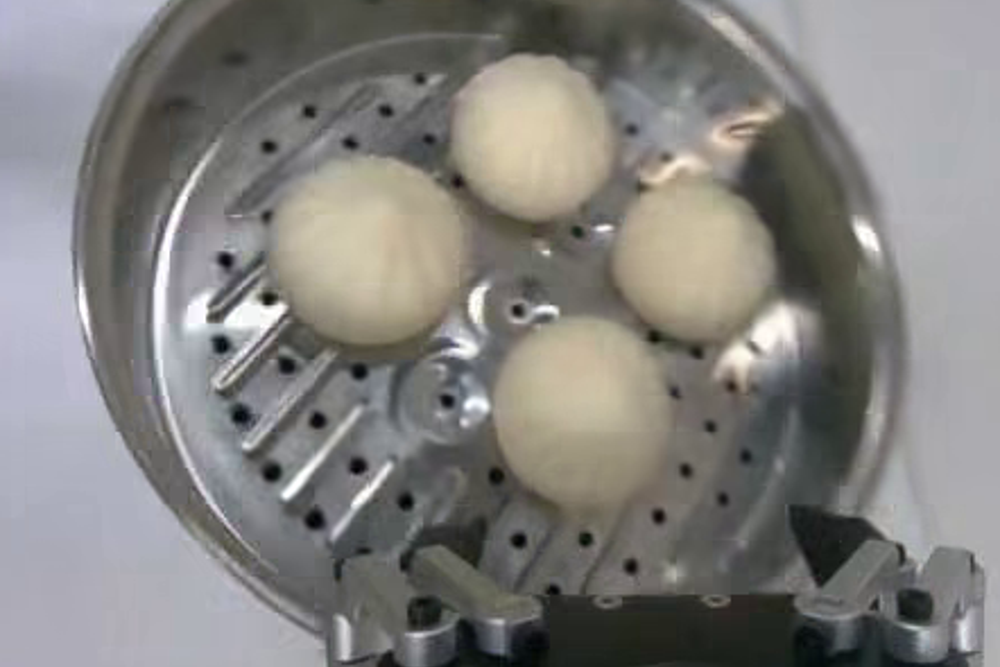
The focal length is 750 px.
How wide should I open the fingers to get around the baozi? Give it in m. No need to be exact. Reply in plain English.
My estimate is 0.07 m.
If I'm looking through this camera, how far away is the steamer? Give it in m. No need to be exact. Reply in plain English.
Depth: 0.28 m.
